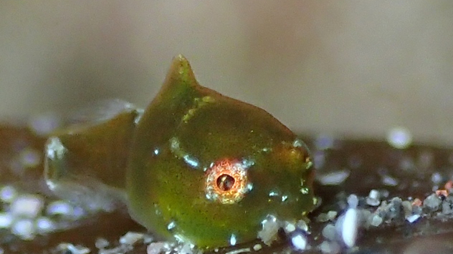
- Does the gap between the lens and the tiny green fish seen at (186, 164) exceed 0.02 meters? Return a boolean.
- True
